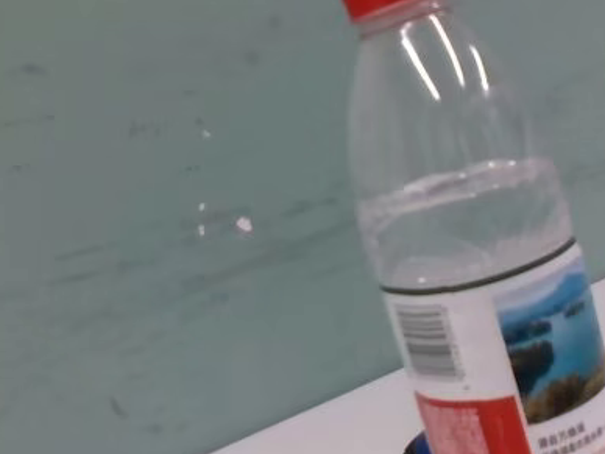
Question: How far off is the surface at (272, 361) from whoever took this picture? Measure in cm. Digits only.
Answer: 57.7

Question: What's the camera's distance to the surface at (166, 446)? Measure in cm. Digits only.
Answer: 55.4

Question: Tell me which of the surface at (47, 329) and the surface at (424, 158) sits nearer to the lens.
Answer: surface at (424, 158)

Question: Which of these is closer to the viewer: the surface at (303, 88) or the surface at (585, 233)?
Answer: surface at (303, 88)

